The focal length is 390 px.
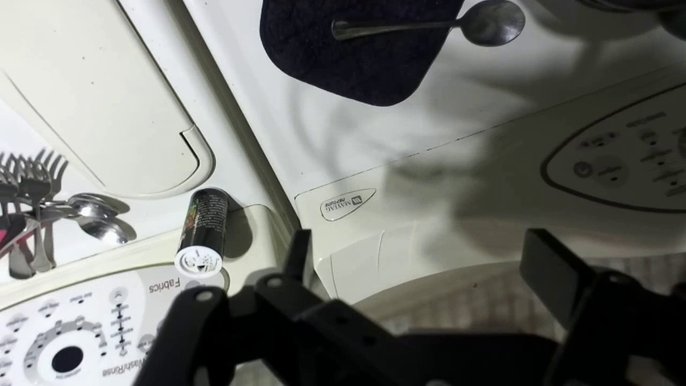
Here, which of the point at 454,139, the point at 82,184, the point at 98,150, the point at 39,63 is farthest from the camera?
the point at 454,139

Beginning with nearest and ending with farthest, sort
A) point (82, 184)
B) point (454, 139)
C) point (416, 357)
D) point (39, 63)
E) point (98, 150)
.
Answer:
1. point (416, 357)
2. point (39, 63)
3. point (98, 150)
4. point (82, 184)
5. point (454, 139)

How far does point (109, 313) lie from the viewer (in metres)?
0.418

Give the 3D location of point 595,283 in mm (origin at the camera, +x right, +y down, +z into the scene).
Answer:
(73, 26, 115)

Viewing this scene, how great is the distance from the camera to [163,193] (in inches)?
15.76

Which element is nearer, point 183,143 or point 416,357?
point 416,357

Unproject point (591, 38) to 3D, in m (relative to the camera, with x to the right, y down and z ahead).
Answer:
(0.244, -0.156, 0.392)

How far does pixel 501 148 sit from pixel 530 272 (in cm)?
30.8

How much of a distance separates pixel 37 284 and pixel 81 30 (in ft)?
1.021

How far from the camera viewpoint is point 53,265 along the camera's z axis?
0.445 m

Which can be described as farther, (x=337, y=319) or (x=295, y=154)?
(x=295, y=154)

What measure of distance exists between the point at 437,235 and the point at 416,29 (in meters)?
0.209

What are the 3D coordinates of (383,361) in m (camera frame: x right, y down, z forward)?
(0.007, 0.033, 0.077)

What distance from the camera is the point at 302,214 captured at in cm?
43.7

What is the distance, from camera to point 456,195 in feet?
1.370

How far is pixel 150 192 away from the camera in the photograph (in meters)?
0.396

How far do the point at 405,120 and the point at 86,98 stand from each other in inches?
11.28

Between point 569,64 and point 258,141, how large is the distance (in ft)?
1.083

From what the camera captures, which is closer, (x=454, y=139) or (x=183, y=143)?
(x=183, y=143)

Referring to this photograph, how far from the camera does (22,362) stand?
0.408 metres

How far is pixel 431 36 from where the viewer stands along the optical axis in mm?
344

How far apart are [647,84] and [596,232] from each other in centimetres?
18.4

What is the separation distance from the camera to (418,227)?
0.415 metres
